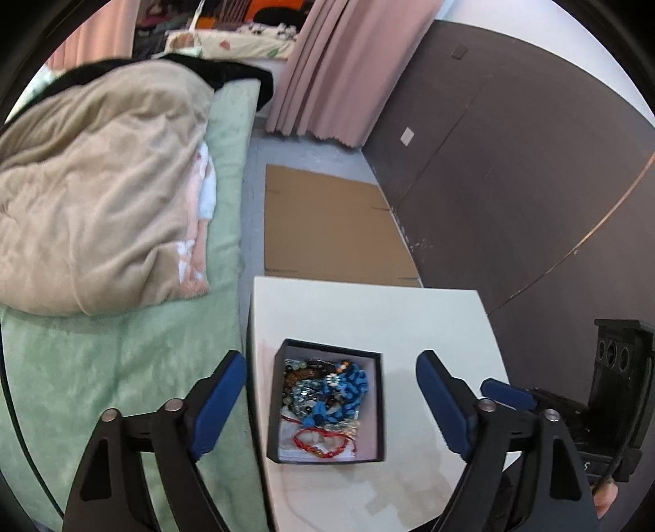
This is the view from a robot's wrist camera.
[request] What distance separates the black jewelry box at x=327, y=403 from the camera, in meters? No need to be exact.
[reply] Around 0.23 meters.
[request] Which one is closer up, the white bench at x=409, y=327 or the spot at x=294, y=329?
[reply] It looks like the spot at x=294, y=329 is nearer.
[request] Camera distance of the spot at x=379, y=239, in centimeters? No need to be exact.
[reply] 117 centimeters, roughly.
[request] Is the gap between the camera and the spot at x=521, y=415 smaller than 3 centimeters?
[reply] No
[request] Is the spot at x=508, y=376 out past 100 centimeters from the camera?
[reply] No
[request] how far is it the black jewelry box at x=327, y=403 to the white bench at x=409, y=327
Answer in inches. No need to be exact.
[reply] That's roughly 8 inches.
